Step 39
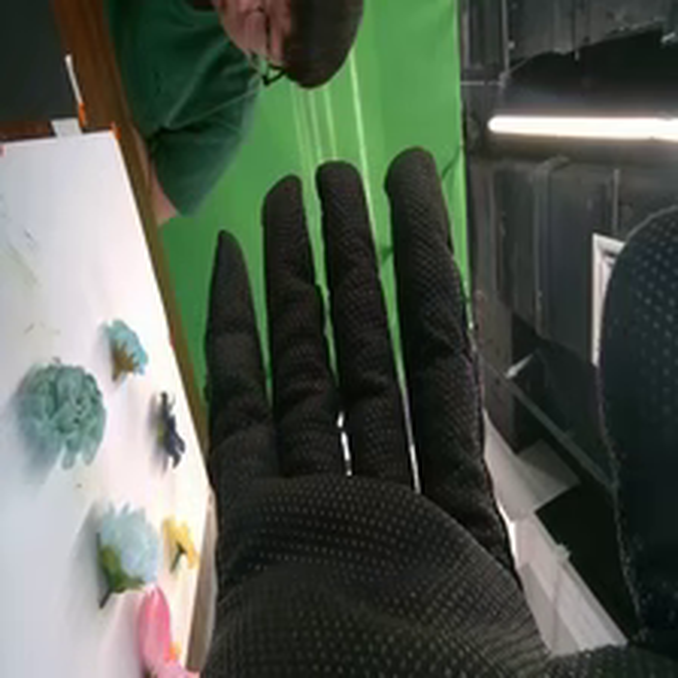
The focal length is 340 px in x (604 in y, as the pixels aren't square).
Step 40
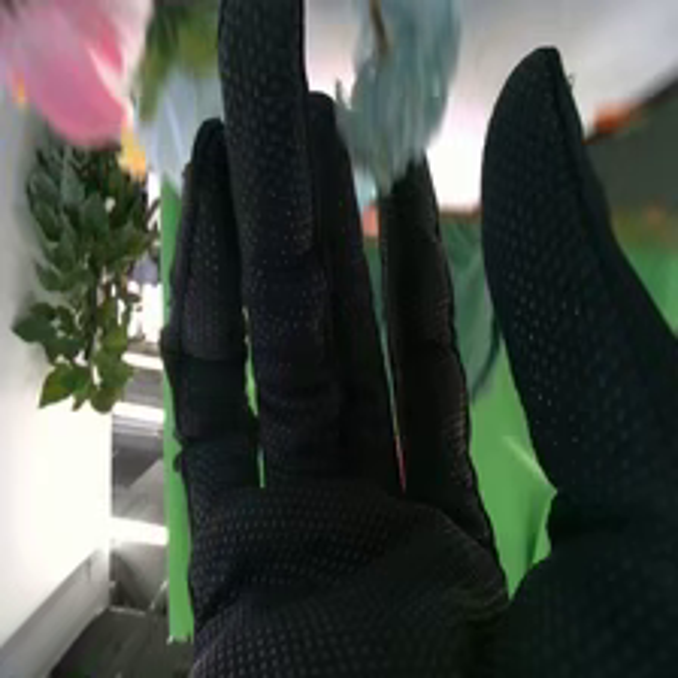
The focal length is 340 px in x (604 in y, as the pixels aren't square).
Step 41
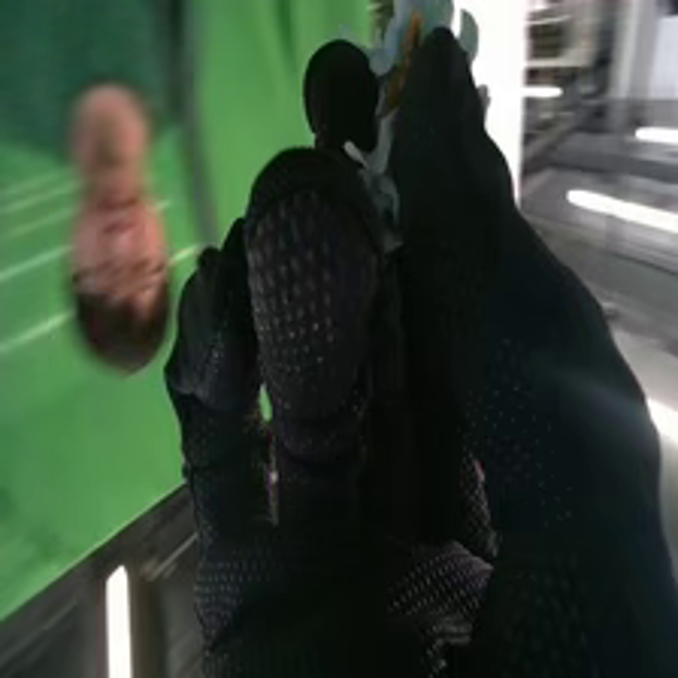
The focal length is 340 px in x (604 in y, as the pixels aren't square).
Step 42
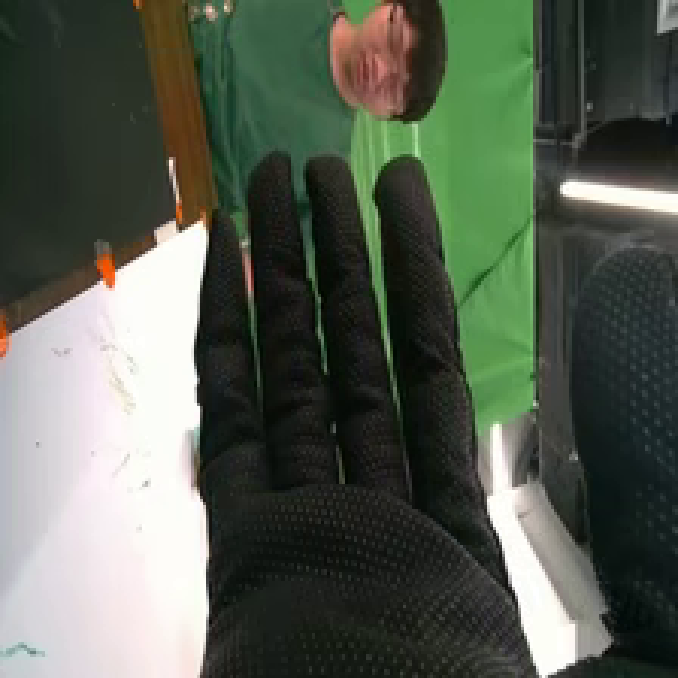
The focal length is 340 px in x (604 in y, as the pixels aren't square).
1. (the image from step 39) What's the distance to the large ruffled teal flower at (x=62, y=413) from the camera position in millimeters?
about 209 mm
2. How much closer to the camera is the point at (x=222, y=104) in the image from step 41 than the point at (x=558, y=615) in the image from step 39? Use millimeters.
1537 mm
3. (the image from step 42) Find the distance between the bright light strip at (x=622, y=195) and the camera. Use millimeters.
about 1780 mm
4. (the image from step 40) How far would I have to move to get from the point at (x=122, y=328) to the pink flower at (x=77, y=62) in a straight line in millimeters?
about 2907 mm
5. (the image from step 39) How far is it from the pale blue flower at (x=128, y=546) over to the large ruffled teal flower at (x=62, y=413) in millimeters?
about 74 mm
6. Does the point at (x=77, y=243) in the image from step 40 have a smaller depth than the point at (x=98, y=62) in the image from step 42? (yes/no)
no
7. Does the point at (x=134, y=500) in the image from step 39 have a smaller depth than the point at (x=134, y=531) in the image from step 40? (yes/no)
yes
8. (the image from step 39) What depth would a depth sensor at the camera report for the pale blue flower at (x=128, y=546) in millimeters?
about 249 mm
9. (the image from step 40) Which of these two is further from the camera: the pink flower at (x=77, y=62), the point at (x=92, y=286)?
the point at (x=92, y=286)
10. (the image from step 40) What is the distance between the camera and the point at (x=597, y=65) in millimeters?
about 108 mm
